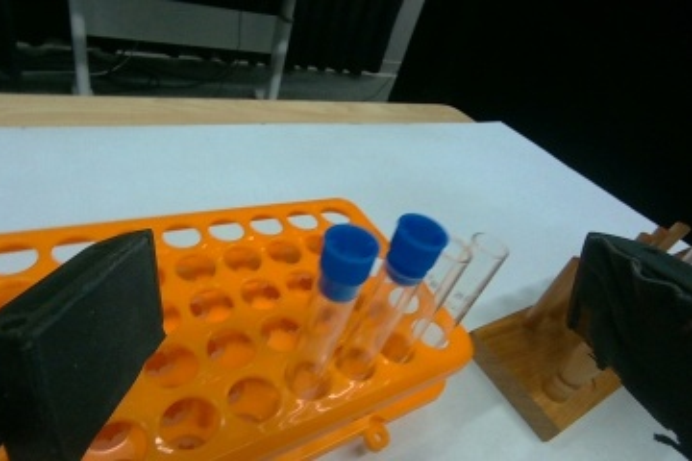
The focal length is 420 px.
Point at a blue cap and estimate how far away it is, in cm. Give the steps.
Position in the image: (350, 244)
Opposite edges: (341, 300), (354, 226)
Span in pixels = √((354 − 341)² + (300 − 226)²) = 75 px
Actual span ≈ 2.2 cm
Depth = focal length × actual span ÷ span in pixels = 420 × 2.2 ÷ 75 = 12.3 cm
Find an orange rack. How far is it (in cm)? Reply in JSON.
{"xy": [210, 408], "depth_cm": 14.2}
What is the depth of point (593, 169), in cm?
99.8
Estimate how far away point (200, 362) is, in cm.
15.3
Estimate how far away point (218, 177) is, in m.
0.33
